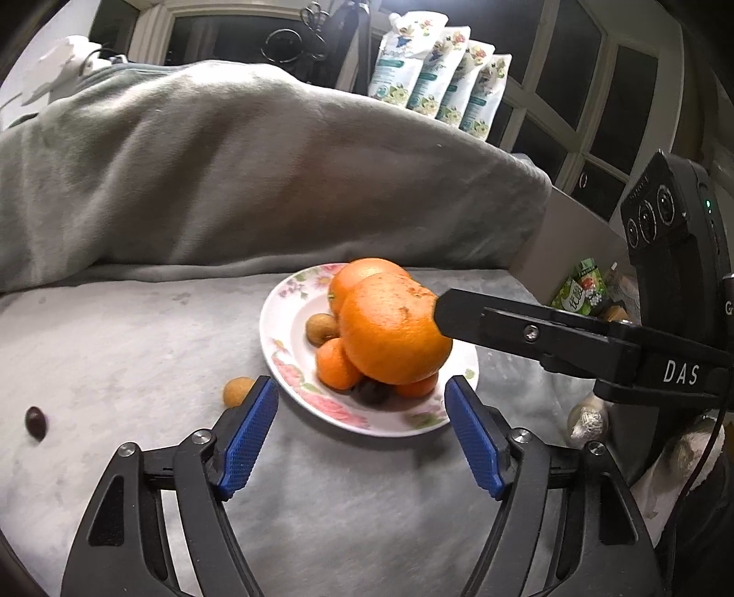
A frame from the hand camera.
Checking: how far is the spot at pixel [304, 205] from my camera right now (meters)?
0.264 meters

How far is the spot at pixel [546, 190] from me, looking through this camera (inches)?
14.6 inches

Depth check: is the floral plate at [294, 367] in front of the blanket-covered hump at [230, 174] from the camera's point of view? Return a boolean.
true

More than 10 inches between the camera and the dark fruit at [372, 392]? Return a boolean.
false

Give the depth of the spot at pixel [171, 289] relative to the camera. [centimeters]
23.1 centimeters

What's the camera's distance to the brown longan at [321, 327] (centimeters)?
21.9 centimeters

